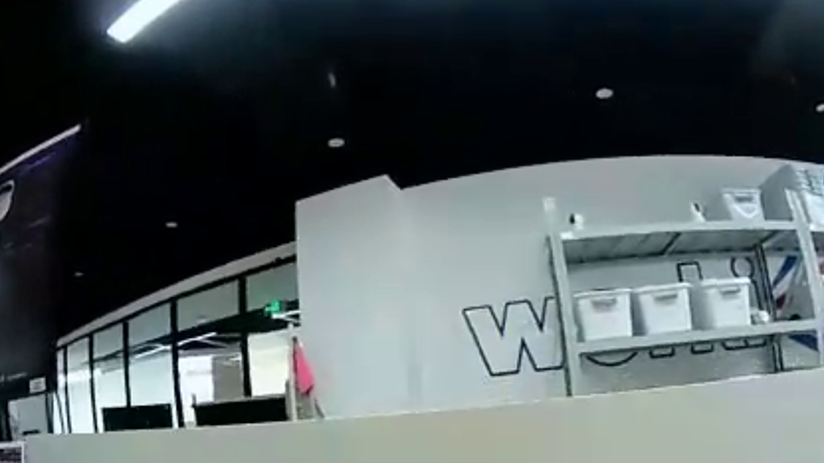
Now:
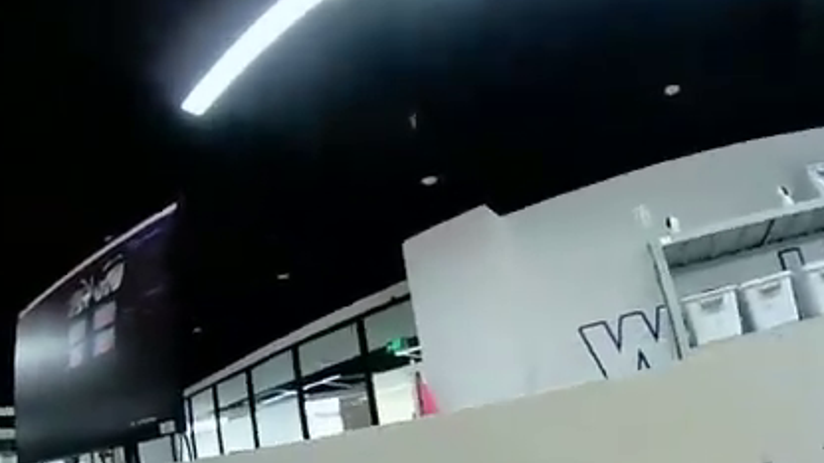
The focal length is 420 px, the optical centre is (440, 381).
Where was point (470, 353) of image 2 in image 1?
[350, 322]
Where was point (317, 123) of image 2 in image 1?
[239, 68]
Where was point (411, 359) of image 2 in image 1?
[289, 322]
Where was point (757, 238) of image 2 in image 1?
[659, 247]
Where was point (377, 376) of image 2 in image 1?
[253, 337]
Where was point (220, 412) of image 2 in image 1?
[95, 364]
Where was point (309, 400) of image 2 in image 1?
[183, 357]
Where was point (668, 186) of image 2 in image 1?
[576, 183]
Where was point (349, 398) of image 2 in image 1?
[222, 357]
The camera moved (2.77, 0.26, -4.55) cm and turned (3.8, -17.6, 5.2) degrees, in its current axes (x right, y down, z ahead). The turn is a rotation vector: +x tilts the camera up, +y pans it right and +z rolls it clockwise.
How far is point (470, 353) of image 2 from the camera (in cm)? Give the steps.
Same point in image 1: (350, 322)
Lens distortion: small
Without the rotation = (350, 322) rotated by (-3.8, 17.6, -5.2) degrees = (477, 354)
Shift in x = 477 - 470 = 7 px, too small to triangulate
Depth ≈ 281.0 cm
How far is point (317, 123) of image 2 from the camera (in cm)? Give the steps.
Same point in image 1: (239, 68)
Lens distortion: too large to triangulate
Depth ≈ 190.0 cm
